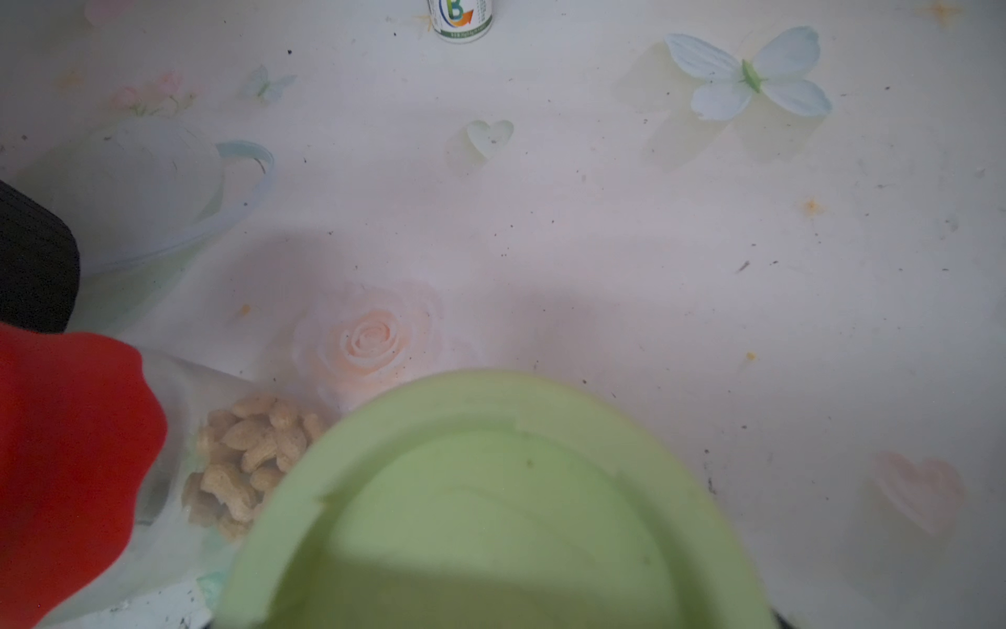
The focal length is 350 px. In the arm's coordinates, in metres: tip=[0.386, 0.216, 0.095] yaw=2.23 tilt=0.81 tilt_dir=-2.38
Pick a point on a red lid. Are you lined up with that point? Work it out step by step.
Red lid: pixel (81, 415)
Spot straight below the gripper: (514, 499)
Offset right in the picture ≈ -0.094 m
Offset up in the picture ≈ 0.024 m
Picture right, in the arm's axes = (cos(yaw), sin(yaw)) = (cos(2.23), sin(2.23)) = (-0.612, 0.790)
Picture up, in the arm's axes = (-sin(yaw), cos(yaw)) = (-0.790, -0.612)
Move = offset right × picture right + offset up × picture up = -0.094 × (-0.612, 0.790) + 0.024 × (-0.790, -0.612) = (0.039, -0.089) m
New position = tip + move = (0.386, 0.216) + (0.039, -0.089) = (0.425, 0.127) m
Distance to move = √(0.039² + (-0.089)²) = 0.097 m
Lined up (within 0.02 m)? 0.097 ≥ 0.02, so no
